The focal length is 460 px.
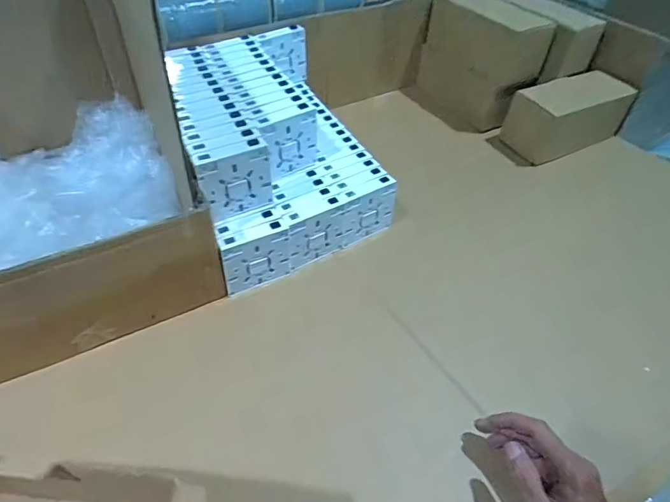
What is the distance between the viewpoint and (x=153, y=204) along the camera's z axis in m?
0.552

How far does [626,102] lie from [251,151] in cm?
67.4

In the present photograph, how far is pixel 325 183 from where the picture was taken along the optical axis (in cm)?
61.5

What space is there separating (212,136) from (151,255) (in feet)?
0.506

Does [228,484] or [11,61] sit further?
[11,61]

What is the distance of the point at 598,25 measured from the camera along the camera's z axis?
2.371 feet

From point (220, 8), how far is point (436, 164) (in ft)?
7.107

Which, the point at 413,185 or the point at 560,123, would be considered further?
the point at 413,185

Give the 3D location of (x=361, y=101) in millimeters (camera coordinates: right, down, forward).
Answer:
(56, -318, 970)

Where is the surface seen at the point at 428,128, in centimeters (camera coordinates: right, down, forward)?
(18.3, -24.1, 89.5)

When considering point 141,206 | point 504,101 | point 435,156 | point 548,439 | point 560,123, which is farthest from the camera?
point 435,156

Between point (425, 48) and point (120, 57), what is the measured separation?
1.845ft

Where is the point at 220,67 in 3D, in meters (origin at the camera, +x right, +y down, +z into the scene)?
(-0.158, -0.252, 0.626)

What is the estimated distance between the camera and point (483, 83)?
2.643 ft

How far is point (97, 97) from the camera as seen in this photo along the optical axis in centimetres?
61.7

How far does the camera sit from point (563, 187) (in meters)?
0.789

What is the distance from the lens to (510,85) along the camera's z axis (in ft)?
2.532

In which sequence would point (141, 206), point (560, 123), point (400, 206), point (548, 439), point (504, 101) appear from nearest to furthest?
point (548, 439)
point (141, 206)
point (560, 123)
point (504, 101)
point (400, 206)

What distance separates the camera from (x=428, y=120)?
88.9 cm

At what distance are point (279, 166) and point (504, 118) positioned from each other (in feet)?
1.491

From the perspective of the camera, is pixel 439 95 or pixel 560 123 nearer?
pixel 560 123

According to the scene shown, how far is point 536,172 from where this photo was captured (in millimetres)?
798

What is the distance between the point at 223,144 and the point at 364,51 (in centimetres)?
50.8
